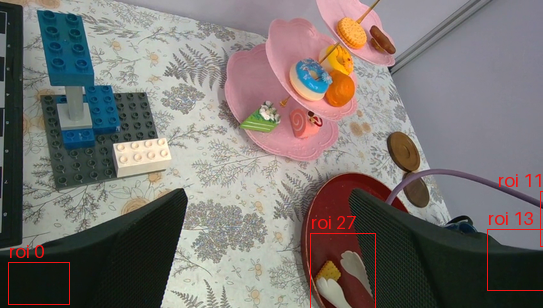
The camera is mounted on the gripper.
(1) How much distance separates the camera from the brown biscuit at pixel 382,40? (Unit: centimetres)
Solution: 39.6 centimetres.
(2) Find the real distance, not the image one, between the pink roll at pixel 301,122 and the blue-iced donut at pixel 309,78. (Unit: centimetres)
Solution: 11.9 centimetres.
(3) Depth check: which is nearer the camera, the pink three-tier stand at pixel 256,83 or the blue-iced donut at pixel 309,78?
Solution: The blue-iced donut.
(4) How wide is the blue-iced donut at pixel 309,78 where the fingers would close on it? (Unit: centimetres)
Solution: 6.6 centimetres.
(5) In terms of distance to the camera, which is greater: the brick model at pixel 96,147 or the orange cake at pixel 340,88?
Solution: The orange cake.
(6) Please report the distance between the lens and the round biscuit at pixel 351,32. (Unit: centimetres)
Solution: 37.0 centimetres.
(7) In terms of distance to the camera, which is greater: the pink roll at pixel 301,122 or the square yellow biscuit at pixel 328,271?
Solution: The pink roll.
